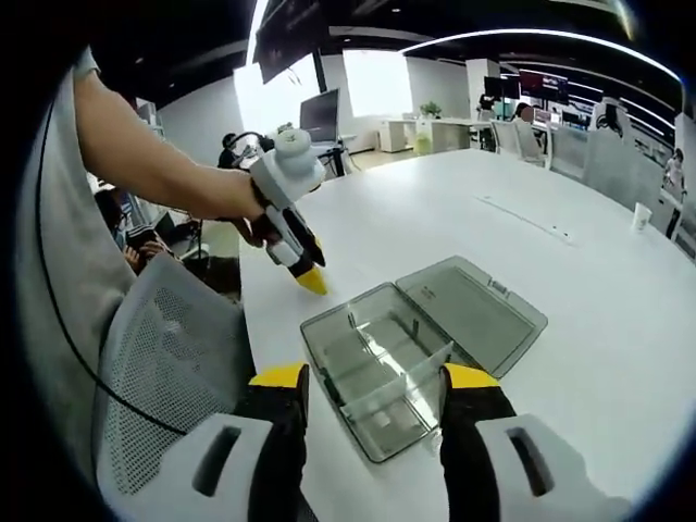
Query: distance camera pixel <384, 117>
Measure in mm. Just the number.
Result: 4361
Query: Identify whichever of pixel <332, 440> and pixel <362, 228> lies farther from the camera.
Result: pixel <362, 228>
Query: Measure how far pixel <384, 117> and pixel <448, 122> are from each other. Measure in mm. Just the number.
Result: 1735
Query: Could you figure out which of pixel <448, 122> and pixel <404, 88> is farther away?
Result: pixel <404, 88>
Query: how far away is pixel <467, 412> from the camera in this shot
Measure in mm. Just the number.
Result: 64
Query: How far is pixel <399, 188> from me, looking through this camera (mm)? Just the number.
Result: 635
